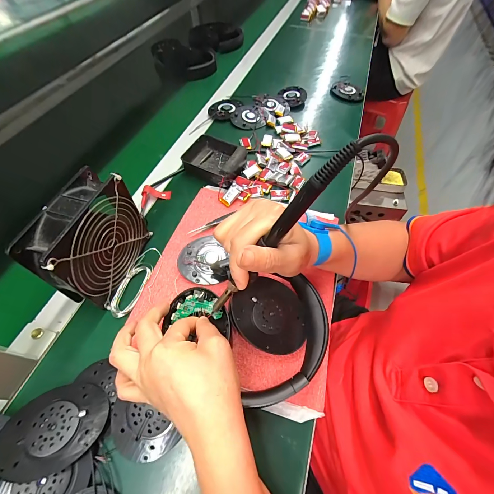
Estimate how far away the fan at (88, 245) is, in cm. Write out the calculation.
Endpoints: (122, 179), (50, 285)
True size ≈ 14.6 cm
Size in pixels = √((122 - 50)² + (285 - 179)²) = 128 px
Focal length ≈ 260 px
Depth = focal length · true size / size in pixels = 260 · 14.6 / 128 = 29.7 cm
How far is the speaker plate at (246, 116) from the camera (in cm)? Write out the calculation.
Endpoints: (230, 118), (264, 118)
True size ≈ 7.2 cm
Size in pixels = 264 - 230 = 34 px
Depth = focal length · true size / size in pixels = 260 · 7.2 / 34 = 55.1 cm
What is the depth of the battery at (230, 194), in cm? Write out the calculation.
Endpoints: (239, 185), (223, 204)
True size ≈ 3.9 cm
Size in pixels = √((239 - 223)² + (204 - 185)²) = 25 px
Depth = focal length · true size / size in pixels = 260 · 3.9 / 25 = 40.6 cm
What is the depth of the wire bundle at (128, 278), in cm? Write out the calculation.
Endpoints: (156, 248), (113, 317)
True size ≈ 10.3 cm
Size in pixels = √((156 - 113)² + (317 - 248)²) = 81 px
Depth = focal length · true size / size in pixels = 260 · 10.3 / 81 = 33.1 cm
